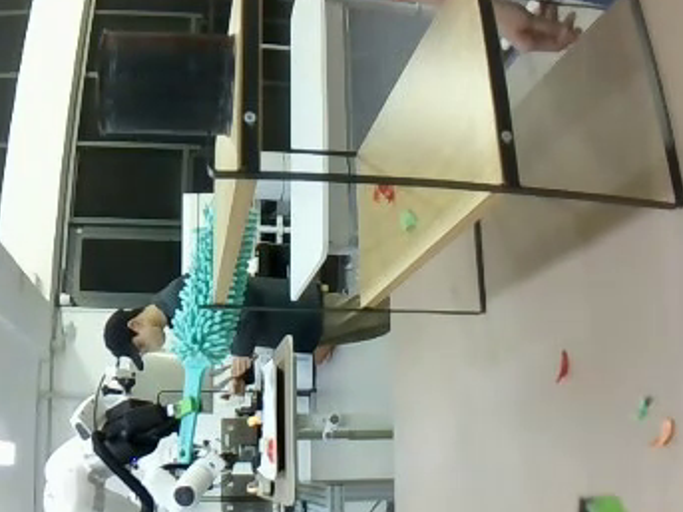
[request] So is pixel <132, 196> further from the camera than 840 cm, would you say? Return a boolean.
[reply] false
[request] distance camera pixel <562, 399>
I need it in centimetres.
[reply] 73.1 cm
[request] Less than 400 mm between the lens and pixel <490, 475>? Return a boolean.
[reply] false
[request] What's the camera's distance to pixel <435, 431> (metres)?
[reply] 1.139 m
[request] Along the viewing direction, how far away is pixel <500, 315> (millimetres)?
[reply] 905 mm
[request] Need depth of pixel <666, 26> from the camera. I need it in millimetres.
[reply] 553 mm
